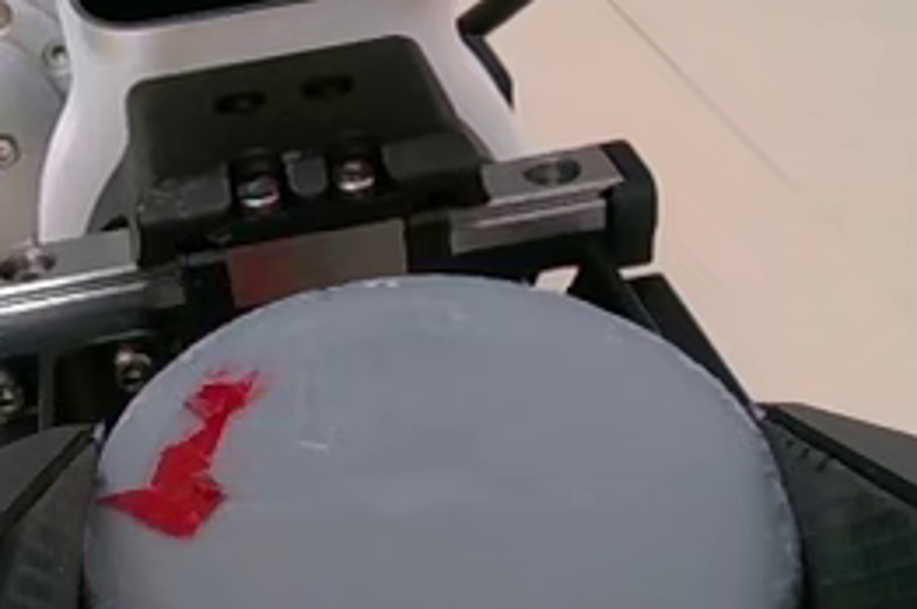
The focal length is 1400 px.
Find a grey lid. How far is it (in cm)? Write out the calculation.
Pixel: (432, 558)
Edges: (89, 581), (796, 581)
Apparent size = 796 - 89 = 707 px
Physical size ≈ 4.5 cm
Depth = focal length × physical size / apparent size = 1400 × 4.5 / 707 = 8.9 cm
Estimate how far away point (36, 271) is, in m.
0.154
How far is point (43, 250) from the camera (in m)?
0.156
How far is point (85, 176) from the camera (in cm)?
17.6
